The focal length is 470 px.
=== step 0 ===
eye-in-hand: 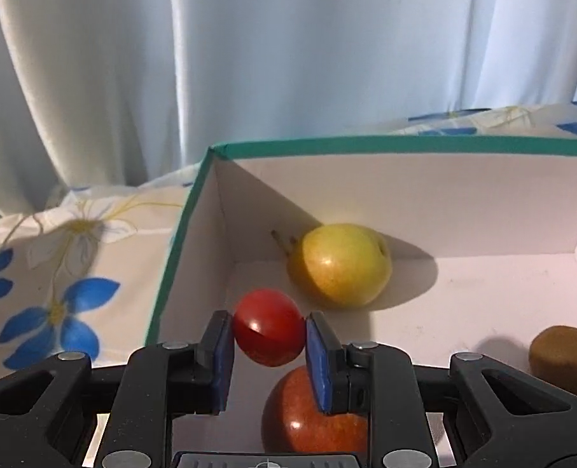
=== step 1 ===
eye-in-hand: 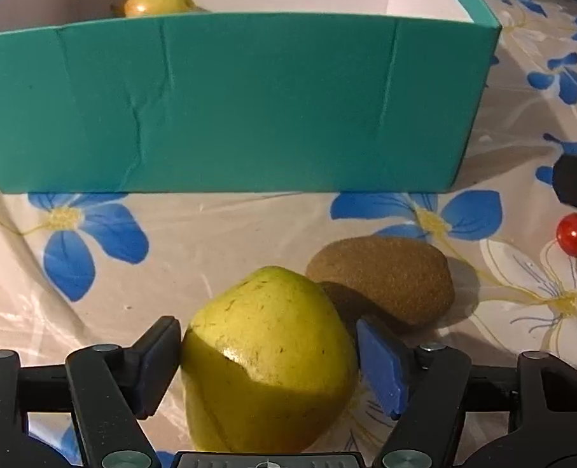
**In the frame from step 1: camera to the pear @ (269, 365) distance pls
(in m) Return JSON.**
{"estimate_m": 0.123}

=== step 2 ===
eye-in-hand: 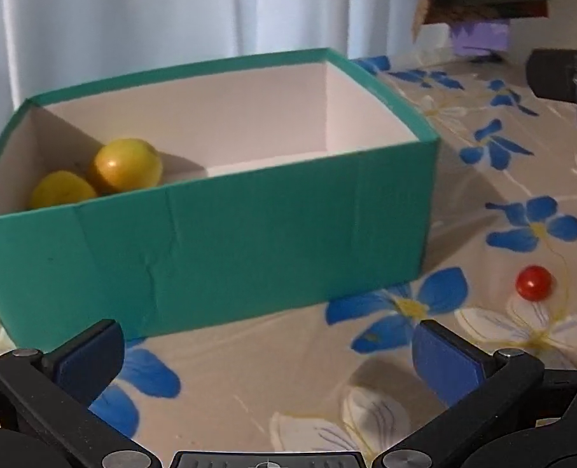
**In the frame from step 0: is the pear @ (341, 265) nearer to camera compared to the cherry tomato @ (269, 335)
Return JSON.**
{"estimate": false}

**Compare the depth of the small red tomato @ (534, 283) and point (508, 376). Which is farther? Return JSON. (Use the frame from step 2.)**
{"estimate": "small red tomato @ (534, 283)"}

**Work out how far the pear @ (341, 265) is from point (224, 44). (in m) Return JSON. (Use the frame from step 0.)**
{"estimate_m": 0.231}

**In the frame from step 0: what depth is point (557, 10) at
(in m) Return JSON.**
{"estimate_m": 0.436}

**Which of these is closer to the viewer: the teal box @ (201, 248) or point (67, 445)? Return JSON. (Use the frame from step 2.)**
{"estimate": "point (67, 445)"}

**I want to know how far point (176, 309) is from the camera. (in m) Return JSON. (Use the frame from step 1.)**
{"estimate_m": 0.219}

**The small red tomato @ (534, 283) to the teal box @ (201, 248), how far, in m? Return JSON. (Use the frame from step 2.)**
{"estimate_m": 0.223}

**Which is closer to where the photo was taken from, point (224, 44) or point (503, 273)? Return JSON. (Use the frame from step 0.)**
{"estimate": "point (503, 273)"}

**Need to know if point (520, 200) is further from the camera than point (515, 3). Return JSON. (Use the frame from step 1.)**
{"estimate": false}

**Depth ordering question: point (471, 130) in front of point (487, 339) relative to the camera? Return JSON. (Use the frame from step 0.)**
{"estimate": false}

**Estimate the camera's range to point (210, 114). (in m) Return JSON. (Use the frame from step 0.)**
{"estimate_m": 0.439}

